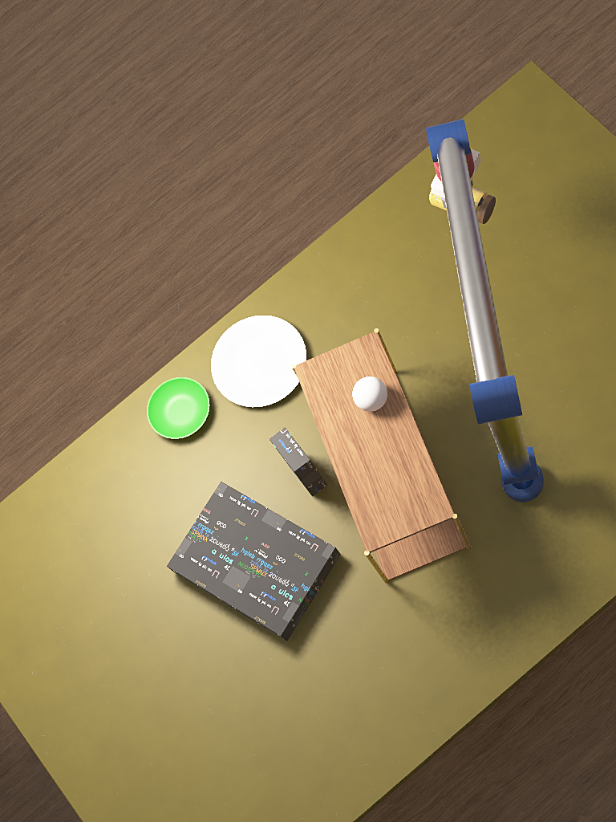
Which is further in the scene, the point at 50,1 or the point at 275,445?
the point at 50,1

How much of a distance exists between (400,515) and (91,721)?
0.785 metres

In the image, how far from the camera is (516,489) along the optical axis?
301.3 cm

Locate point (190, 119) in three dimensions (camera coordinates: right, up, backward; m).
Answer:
(-0.351, 0.871, -4.544)

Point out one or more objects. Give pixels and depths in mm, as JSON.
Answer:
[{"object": "plate", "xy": [257, 360], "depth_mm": 3261}]

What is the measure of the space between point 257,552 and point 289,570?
7.7 cm

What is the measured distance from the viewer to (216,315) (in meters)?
4.306

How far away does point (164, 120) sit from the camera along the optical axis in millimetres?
4563

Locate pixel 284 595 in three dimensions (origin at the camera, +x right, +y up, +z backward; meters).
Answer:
(-0.047, -0.365, -3.019)

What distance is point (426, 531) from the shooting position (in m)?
3.051

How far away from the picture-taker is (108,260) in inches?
174.82

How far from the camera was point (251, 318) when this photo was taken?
10.748 ft

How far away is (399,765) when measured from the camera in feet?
9.567

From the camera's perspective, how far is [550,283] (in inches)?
125.28

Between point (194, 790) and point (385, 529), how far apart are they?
0.656 m

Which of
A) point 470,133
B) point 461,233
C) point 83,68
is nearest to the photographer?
point 461,233

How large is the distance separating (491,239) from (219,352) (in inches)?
24.80

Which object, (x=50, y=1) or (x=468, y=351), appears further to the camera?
(x=50, y=1)
